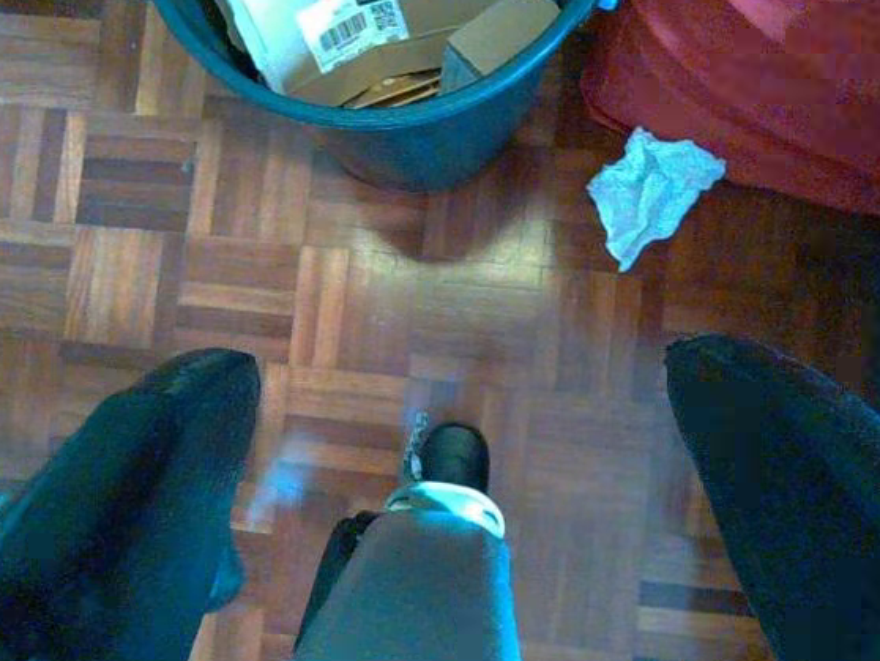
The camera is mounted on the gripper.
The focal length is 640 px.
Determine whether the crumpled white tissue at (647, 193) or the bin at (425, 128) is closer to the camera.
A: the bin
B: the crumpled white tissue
A
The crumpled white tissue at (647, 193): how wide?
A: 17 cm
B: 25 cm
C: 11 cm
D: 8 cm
C
